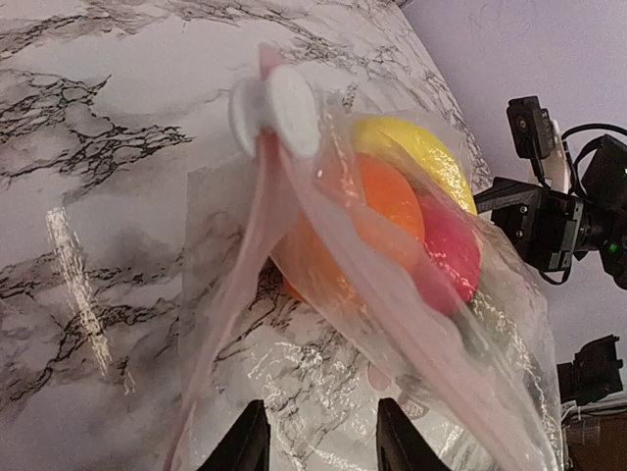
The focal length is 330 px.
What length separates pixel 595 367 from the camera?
336mm

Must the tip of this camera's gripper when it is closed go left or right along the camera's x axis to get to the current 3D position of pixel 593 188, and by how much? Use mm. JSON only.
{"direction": "right", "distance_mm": 266}

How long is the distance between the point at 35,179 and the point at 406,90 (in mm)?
399

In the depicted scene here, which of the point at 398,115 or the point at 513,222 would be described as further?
the point at 398,115

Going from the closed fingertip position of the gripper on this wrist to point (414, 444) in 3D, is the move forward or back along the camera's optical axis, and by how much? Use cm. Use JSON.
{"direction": "back", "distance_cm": 2.8}

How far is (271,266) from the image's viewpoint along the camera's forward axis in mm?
168

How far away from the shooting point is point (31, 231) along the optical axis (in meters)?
0.094

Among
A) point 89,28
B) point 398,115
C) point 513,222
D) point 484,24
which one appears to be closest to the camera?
point 89,28

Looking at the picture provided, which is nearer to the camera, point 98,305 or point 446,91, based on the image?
point 98,305

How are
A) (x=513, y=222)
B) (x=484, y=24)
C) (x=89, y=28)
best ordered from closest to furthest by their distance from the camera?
(x=89, y=28), (x=513, y=222), (x=484, y=24)

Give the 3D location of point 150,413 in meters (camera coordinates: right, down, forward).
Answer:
(-0.067, 0.067, 0.106)

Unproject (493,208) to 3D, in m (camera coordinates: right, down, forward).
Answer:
(0.142, -0.027, 0.244)

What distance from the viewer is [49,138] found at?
0.106m

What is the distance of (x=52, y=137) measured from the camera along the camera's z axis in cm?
10.7

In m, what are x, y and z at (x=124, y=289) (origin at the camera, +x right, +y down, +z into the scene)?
(-0.078, 0.019, 0.116)

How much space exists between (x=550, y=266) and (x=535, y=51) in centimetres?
49.1

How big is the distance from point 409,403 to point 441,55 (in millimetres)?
647

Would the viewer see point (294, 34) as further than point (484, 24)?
No

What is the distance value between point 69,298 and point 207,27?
19.1 centimetres

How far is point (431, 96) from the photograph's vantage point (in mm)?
449

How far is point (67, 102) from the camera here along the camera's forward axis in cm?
11.4

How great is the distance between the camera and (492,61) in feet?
1.699

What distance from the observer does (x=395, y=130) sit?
181 millimetres

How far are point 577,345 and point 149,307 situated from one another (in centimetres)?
78.9

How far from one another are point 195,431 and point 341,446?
0.086 m

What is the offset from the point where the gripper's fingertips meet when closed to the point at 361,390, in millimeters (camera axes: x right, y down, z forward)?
(24, 35, 90)

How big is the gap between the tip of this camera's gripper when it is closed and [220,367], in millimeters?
60
